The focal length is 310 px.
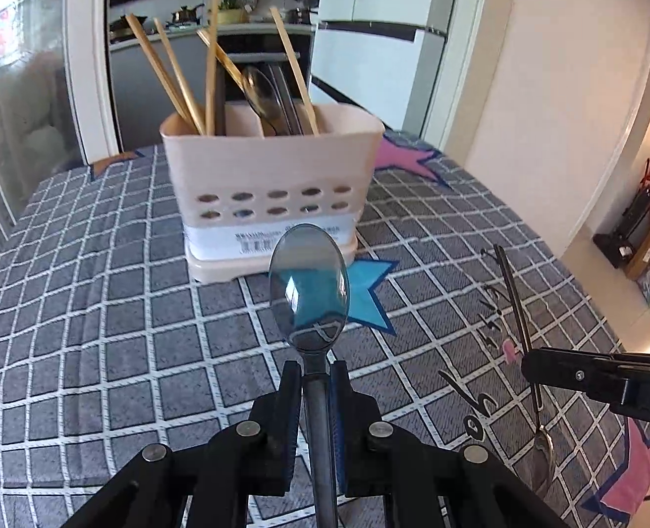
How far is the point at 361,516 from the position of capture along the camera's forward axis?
13.2 centimetres

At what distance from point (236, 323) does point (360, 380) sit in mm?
101

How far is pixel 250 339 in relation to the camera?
213 mm

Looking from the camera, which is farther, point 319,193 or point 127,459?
point 319,193

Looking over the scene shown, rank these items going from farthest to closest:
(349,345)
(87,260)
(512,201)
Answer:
(512,201) → (87,260) → (349,345)

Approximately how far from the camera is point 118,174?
376 mm

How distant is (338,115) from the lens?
9.44 inches

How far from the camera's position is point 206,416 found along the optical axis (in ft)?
0.55

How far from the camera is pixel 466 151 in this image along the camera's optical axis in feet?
1.83

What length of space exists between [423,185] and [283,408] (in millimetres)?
409

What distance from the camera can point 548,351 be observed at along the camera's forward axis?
0.427 ft

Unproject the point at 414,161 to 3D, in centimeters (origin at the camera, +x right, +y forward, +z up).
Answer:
(15.4, 49.0, 17.7)

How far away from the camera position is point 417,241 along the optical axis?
32.0cm

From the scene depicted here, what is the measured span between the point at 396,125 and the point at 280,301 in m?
0.68

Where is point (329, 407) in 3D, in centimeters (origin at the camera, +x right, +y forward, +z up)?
(0.2, 11.3, -5.7)

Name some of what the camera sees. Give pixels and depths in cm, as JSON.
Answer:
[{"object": "grey checked cloth", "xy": [89, 329], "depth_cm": 19.3}, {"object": "beige utensil holder", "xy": [270, 186], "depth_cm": 20.1}, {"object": "metal spoon", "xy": [309, 283], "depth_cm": 12.0}]

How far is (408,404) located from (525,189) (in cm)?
47.5
